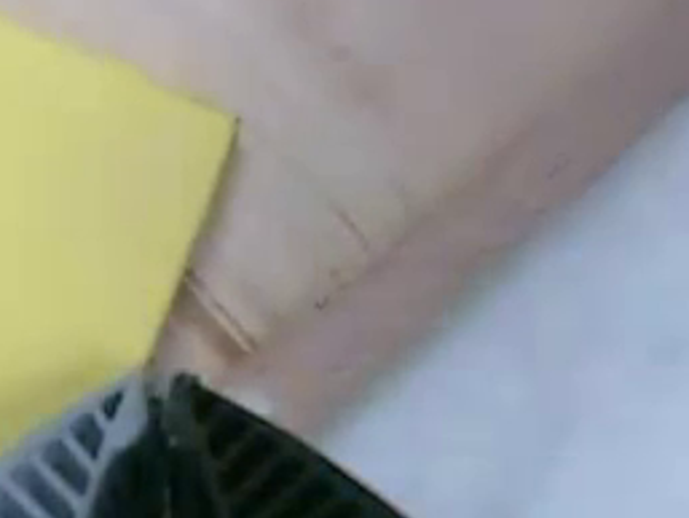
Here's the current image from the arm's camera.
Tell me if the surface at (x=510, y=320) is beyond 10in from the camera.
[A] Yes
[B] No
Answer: B
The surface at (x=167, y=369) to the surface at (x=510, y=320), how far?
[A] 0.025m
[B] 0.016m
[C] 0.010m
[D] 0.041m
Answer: D
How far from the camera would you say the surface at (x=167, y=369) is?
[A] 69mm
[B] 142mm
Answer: B
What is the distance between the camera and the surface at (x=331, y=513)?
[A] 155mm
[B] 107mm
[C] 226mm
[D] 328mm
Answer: B
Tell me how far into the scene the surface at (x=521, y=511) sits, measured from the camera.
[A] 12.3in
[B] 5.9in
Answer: B
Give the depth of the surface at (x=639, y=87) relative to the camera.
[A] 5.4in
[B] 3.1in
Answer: A
